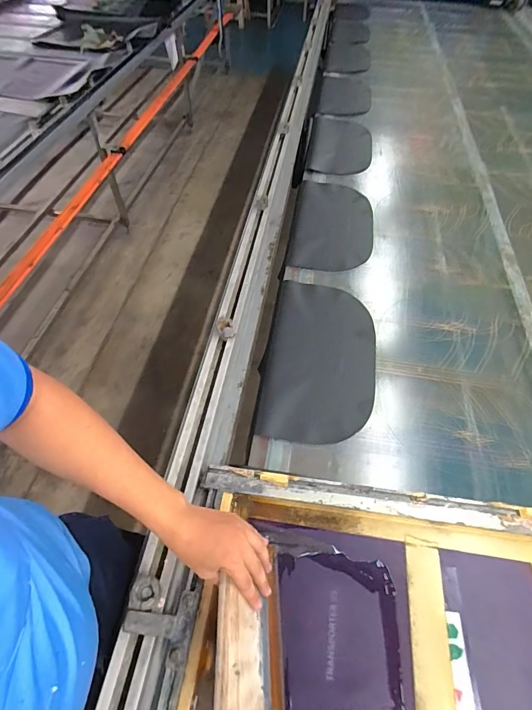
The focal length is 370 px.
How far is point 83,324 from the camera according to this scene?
1.696 metres

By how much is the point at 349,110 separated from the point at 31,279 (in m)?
1.612

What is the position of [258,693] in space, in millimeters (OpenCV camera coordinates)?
(-8, 386, 425)

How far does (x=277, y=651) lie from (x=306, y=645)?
39 millimetres

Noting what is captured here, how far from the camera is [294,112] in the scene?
4.773 ft

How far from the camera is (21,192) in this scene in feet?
6.986

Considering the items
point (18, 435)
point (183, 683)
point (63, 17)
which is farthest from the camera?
point (63, 17)

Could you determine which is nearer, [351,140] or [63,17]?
[351,140]

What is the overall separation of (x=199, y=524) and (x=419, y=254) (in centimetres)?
86.6

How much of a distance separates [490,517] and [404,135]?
4.324 feet

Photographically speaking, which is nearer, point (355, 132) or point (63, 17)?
point (355, 132)

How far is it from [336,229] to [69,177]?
78.49 inches

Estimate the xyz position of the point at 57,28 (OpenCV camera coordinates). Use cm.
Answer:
(-104.2, -163.6, 186.6)

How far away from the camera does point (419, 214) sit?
107.6 centimetres

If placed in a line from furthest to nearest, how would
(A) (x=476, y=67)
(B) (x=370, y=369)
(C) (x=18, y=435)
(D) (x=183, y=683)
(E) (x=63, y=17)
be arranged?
(E) (x=63, y=17) > (A) (x=476, y=67) > (B) (x=370, y=369) > (D) (x=183, y=683) > (C) (x=18, y=435)

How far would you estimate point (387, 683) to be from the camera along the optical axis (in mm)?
466

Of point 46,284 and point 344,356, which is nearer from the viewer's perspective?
point 344,356

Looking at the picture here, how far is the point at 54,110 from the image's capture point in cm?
134.9

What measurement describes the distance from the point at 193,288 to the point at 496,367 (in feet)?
4.794

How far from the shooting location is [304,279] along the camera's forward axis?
0.934 meters

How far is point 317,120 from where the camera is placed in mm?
1401

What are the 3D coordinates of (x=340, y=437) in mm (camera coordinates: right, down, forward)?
(139, 154, 694)

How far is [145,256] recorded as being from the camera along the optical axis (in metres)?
2.035
